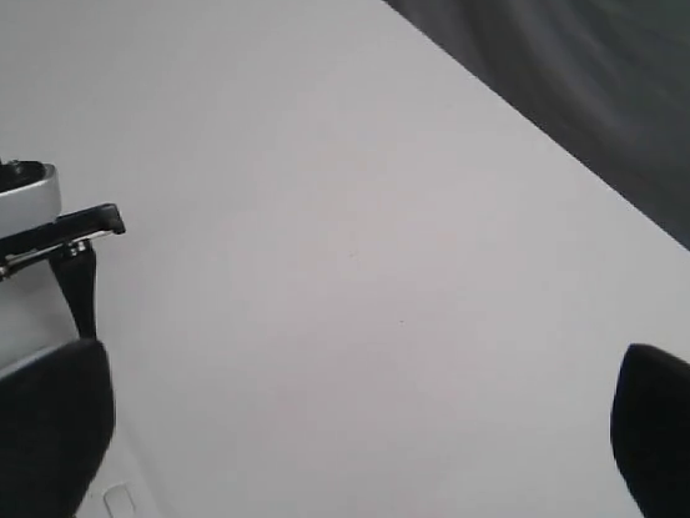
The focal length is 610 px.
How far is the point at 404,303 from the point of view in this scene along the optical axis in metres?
0.45

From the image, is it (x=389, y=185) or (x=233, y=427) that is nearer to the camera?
(x=233, y=427)

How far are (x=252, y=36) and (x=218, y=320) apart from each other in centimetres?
33.7

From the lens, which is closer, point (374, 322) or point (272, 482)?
point (272, 482)

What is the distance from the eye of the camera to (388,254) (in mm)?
476

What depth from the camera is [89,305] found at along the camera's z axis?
0.38 metres

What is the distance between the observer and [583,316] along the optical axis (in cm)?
44.8

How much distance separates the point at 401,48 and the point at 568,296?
0.32 metres

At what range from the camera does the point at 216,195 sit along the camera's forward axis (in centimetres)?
50.5

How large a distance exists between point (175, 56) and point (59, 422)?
0.57 metres

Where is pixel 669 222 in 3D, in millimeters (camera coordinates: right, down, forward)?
(601, -67, 1137)

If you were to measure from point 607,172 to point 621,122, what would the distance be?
116mm

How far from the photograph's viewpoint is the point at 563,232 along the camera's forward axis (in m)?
0.49

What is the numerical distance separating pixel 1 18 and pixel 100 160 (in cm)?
24.7

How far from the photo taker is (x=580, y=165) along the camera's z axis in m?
0.54

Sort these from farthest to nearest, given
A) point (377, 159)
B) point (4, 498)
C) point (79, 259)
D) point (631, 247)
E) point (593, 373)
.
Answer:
point (377, 159), point (631, 247), point (593, 373), point (79, 259), point (4, 498)

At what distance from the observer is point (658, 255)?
1.589 feet

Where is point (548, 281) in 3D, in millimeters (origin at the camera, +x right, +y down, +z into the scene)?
(154, 17, 465)

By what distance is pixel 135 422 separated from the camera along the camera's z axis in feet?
1.29

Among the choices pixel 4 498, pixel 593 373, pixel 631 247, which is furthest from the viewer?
pixel 631 247

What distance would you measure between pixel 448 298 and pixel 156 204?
0.24m

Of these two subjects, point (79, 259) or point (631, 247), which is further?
point (631, 247)

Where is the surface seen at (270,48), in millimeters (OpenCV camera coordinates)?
(-76, -215, 625)
